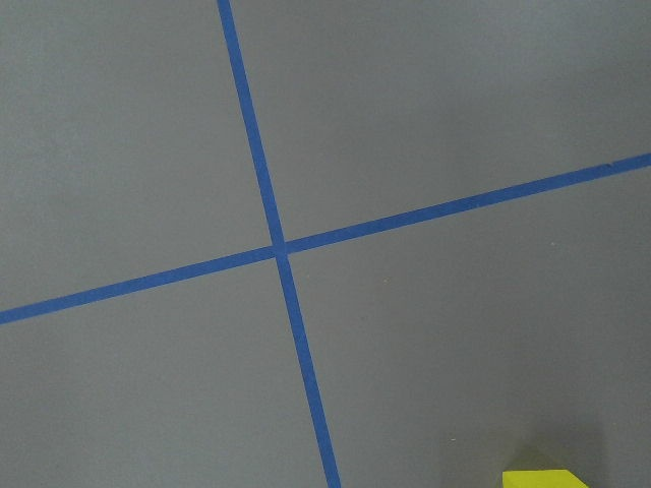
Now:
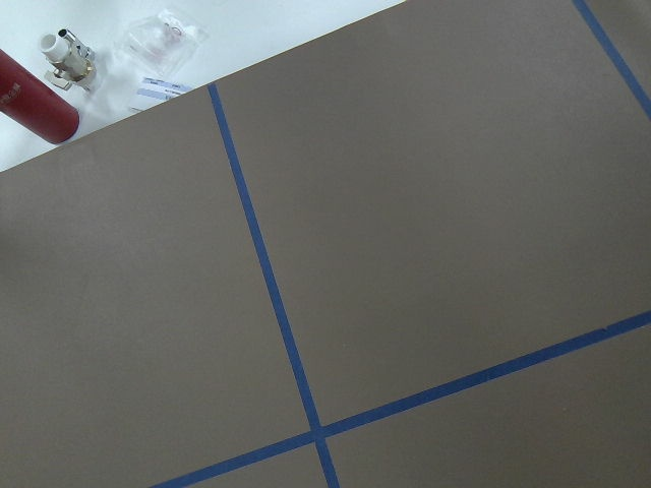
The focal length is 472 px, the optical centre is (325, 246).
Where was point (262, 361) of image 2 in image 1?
[222, 164]
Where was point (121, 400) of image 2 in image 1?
[42, 194]
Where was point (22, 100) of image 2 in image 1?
out of view
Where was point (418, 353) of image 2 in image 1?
[405, 171]
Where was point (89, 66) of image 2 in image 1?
out of view
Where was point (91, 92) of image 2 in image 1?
out of view
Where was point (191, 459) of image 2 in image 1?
[128, 266]
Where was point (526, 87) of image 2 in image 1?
out of view
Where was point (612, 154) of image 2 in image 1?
out of view
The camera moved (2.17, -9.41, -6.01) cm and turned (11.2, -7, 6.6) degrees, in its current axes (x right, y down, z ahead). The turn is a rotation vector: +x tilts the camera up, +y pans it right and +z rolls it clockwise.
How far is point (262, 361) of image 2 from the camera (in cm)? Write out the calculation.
Same point in image 1: (222, 164)
Lens distortion: small
Without the rotation = (222, 164) rotated by (-11.2, 7, -6.6) degrees = (279, 266)
Parallax in y = 266 - 361 = -95 px
Pixels from centre = 266 - 246 = 20 px
Depth = (focal length × move down - pixels from centre × move ahead) / parallax = (472 × (-9.41) - 20 × (-6.01)) / (-95) = (-4441.52 - (-120.2)) / (-95) = -4321.32 / (-95) = 45.5 cm
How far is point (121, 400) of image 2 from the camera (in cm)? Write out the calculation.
Same point in image 1: (42, 194)
Lens distortion: small
Without the rotation = (42, 194) rotated by (-11.2, 7, -6.6) degrees = (116, 315)
Parallax in y = 315 - 400 = -85 px
Pixels from centre = 315 - 246 = 69 px
Depth = (focal length × move down - pixels from centre × move ahead) / parallax = (472 × (-9.41) - 69 × (-6.01)) / (-85) = (-4441.52 - (-414.69)) / (-85) = -4026.83 / (-85) = 47.4 cm
